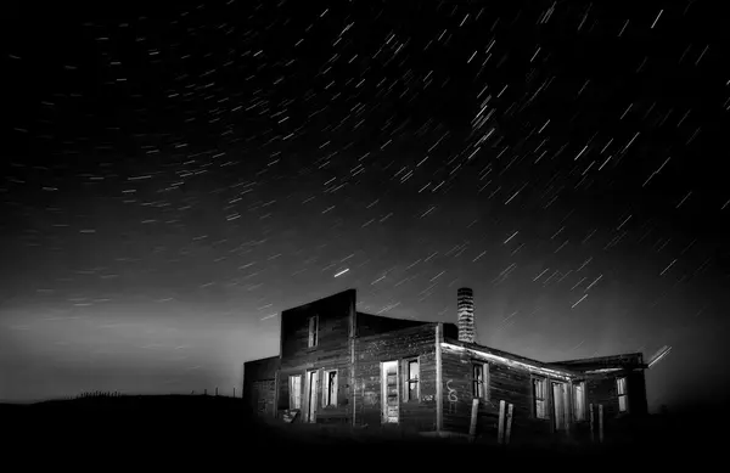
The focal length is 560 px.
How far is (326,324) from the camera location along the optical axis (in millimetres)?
24875

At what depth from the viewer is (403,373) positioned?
20.3 meters

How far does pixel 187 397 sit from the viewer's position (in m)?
47.7

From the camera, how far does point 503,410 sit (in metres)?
16.1

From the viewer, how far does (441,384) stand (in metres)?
18.9

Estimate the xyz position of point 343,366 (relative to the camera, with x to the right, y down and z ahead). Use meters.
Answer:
(-0.88, 5.39, 23.09)

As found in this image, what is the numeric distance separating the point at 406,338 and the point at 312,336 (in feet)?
22.2

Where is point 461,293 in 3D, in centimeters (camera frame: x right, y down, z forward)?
(439, 259, 2530)

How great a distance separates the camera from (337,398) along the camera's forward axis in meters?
22.9

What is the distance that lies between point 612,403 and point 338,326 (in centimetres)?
1390

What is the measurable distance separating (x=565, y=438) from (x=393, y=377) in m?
6.65

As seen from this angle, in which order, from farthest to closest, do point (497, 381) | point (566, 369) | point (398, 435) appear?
point (566, 369)
point (497, 381)
point (398, 435)

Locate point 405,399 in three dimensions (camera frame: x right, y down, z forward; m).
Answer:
(1.46, 5.84, 19.97)

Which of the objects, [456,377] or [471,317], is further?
[471,317]

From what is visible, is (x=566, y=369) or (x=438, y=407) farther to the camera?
(x=566, y=369)

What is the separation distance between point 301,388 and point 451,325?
11.1m

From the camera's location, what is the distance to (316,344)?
25266 mm

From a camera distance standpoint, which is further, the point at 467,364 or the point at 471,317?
the point at 471,317

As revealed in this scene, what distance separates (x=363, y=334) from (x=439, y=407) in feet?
22.0

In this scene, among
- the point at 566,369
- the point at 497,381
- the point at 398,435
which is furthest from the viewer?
the point at 566,369

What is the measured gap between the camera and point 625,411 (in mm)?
26547

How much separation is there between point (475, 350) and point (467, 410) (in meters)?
2.20

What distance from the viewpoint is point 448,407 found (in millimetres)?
19016
